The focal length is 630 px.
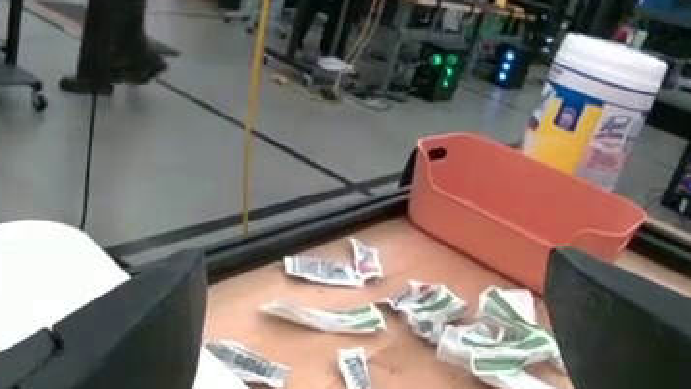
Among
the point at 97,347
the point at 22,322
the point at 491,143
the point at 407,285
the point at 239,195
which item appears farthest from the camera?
the point at 239,195

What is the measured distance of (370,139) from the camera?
348.2 cm

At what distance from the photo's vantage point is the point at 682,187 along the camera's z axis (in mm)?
3511

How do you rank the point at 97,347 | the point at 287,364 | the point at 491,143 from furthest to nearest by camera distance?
the point at 491,143 → the point at 287,364 → the point at 97,347

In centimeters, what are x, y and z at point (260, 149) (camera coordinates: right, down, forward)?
(-40.1, -21.5, 291.4)

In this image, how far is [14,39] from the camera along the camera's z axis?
2.61 m

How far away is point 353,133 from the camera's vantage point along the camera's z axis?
3471 millimetres

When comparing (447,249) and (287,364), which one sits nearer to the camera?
(287,364)

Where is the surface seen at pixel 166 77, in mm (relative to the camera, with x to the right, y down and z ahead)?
(-1023, -665, 3479)

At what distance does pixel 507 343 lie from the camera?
0.43 m

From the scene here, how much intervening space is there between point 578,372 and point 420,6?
4.78 metres

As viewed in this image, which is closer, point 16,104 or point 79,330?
point 79,330

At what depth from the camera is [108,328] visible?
0.243 feet

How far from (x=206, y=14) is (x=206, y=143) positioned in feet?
9.38

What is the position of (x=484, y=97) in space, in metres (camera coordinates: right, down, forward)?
(1.155, -0.820, 5.254)

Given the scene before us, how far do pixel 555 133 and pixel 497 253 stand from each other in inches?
6.42

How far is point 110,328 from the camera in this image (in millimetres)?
74

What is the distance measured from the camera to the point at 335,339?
399mm

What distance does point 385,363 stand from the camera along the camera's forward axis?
0.39 meters

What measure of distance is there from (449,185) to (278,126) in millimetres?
2667

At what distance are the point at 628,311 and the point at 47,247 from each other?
0.832 ft

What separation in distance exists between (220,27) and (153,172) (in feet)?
9.90

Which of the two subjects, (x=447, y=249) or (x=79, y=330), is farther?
(x=447, y=249)
